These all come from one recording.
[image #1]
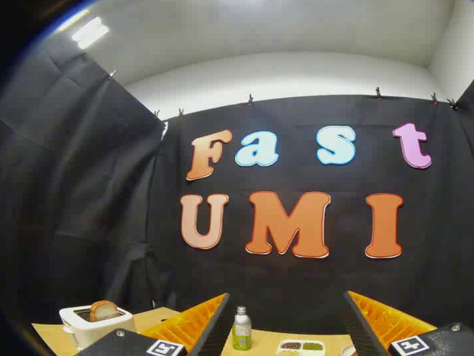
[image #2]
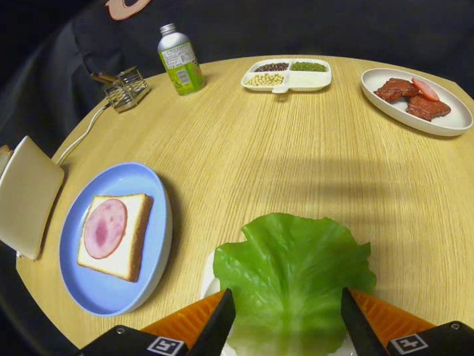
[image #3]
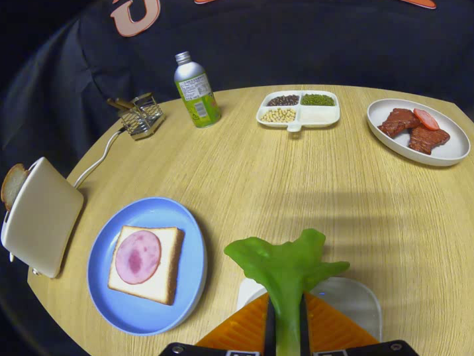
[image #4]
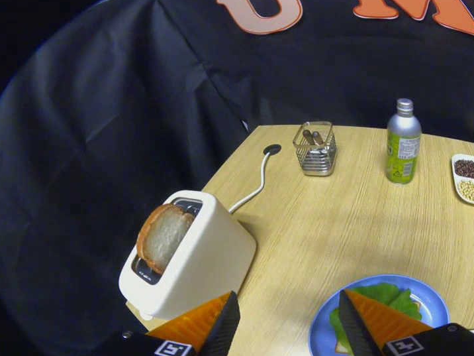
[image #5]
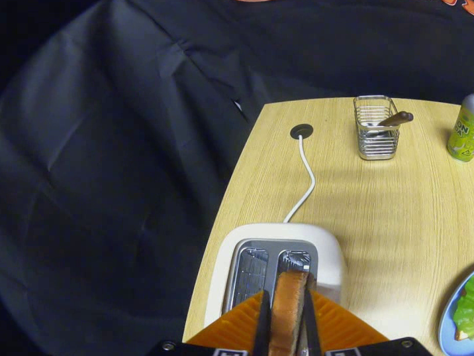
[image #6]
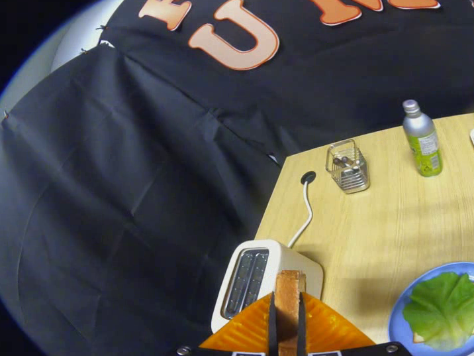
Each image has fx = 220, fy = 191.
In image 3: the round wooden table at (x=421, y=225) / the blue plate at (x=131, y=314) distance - 15 inches.
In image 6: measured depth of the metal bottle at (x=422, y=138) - 11 inches.
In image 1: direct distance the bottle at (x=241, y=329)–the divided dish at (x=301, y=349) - 8 inches.
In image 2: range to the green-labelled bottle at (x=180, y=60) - 13 inches.
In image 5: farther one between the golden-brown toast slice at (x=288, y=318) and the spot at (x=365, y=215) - The spot at (x=365, y=215).
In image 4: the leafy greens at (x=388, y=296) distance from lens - 8 inches.
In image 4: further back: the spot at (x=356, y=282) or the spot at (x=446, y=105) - The spot at (x=446, y=105).
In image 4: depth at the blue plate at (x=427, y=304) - 6 inches.
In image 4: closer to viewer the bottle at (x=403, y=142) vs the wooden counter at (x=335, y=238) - The bottle.
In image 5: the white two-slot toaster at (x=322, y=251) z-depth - 6 inches.
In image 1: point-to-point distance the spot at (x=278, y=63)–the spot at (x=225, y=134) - 38 inches.
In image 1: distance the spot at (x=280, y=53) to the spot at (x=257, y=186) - 60 inches.
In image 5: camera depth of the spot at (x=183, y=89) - 27 inches.
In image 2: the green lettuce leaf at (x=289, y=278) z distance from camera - 5 inches.
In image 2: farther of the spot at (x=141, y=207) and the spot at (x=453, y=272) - The spot at (x=141, y=207).
